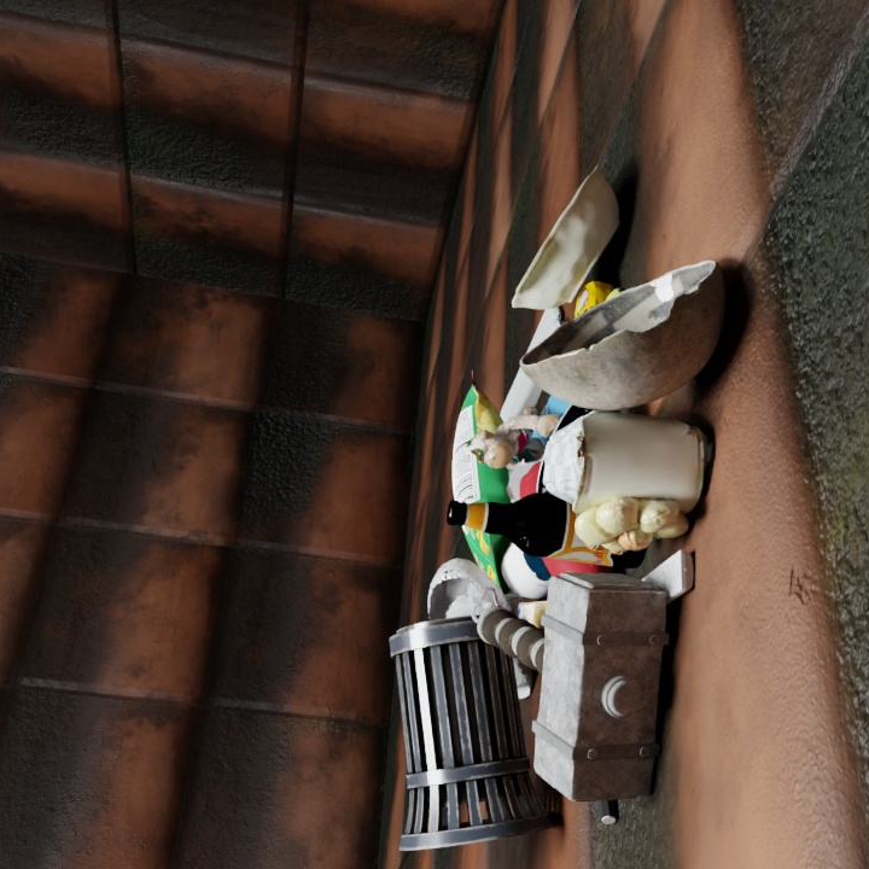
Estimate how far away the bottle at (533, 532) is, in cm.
102.2
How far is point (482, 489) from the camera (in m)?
1.362
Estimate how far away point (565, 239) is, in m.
1.257
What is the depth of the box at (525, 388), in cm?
155.8
